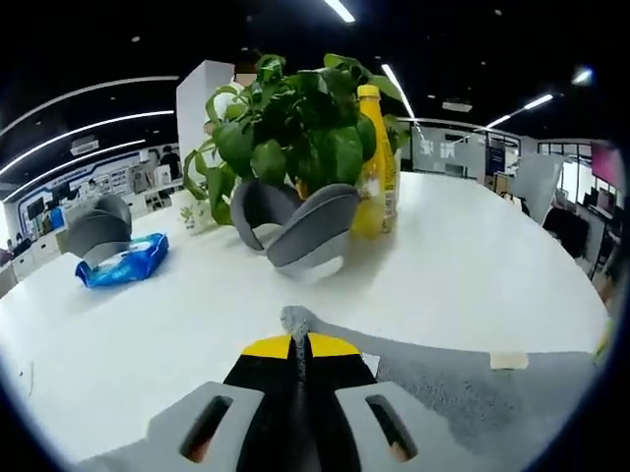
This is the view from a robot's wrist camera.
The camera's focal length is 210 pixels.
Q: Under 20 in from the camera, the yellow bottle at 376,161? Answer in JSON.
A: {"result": true}
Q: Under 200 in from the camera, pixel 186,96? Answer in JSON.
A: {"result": true}
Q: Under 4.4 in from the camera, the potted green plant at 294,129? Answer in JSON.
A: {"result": false}
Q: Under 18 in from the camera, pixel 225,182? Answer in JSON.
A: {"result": true}
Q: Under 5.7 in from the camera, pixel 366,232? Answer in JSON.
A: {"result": false}
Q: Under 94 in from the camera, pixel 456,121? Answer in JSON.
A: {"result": false}
